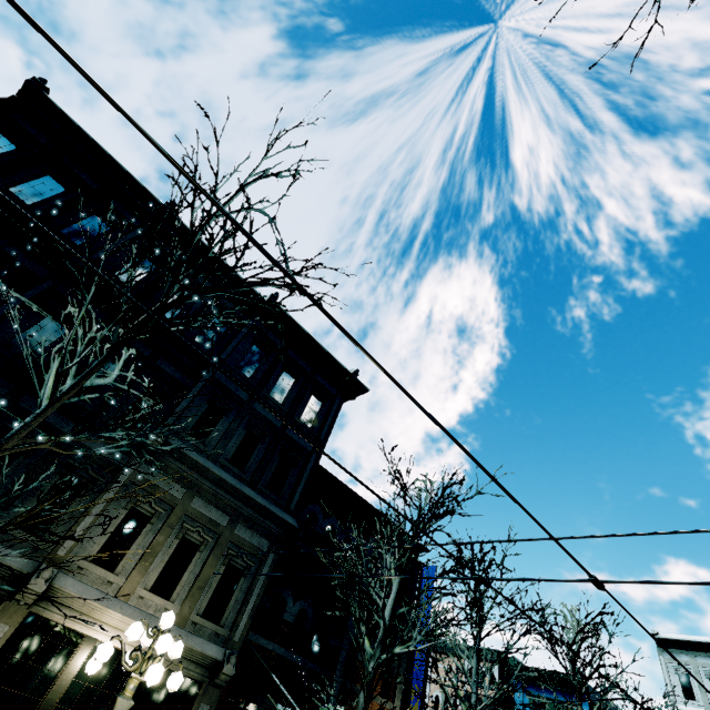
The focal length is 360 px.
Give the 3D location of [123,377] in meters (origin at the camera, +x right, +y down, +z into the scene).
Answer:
(-7.00, 0.69, 10.75)

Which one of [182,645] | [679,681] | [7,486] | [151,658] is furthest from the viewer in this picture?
[679,681]

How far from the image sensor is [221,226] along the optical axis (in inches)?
251

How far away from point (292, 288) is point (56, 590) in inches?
325

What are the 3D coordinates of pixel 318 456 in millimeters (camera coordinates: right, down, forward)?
(-1425, 4012, 14031)

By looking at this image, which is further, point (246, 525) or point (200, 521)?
point (246, 525)

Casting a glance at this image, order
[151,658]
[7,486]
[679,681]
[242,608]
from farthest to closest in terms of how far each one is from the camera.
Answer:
[679,681], [242,608], [7,486], [151,658]

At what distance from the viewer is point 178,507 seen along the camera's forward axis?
32.8 ft

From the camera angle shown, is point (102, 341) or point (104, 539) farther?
point (102, 341)

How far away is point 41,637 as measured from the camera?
7496 mm

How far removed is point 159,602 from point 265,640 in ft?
11.7

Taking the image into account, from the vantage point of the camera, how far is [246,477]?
38.8 feet

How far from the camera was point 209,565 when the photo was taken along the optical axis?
9984 mm

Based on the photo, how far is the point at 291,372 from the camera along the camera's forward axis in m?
14.8

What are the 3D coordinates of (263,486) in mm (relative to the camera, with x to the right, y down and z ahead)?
(-3132, 4499, 12148)

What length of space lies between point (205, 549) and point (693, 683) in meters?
33.8

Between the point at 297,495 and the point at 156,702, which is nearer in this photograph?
the point at 156,702

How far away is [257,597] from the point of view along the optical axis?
10539 millimetres

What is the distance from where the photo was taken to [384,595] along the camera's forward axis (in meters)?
9.05

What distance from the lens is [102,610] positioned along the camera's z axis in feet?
26.3

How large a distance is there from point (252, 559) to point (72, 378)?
7.36m

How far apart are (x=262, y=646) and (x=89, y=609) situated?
5.06m

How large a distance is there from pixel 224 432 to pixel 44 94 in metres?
12.5
